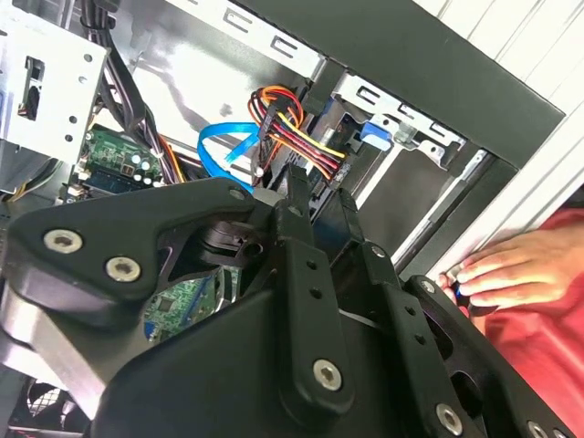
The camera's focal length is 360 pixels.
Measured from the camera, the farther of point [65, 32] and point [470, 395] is point [65, 32].
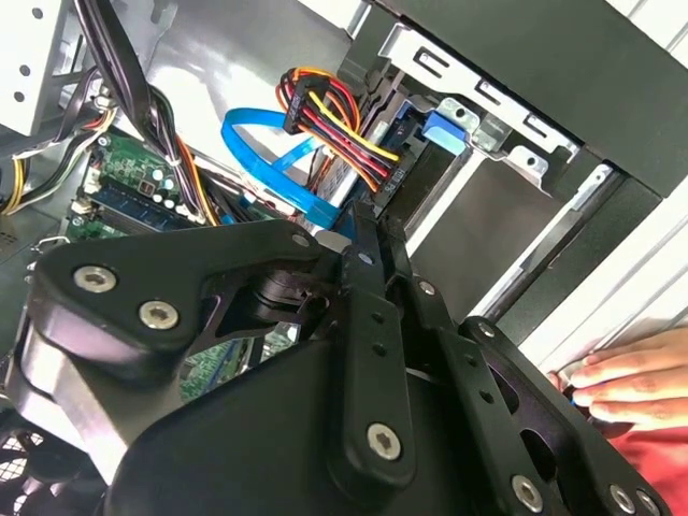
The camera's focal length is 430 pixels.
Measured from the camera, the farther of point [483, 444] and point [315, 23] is point [315, 23].
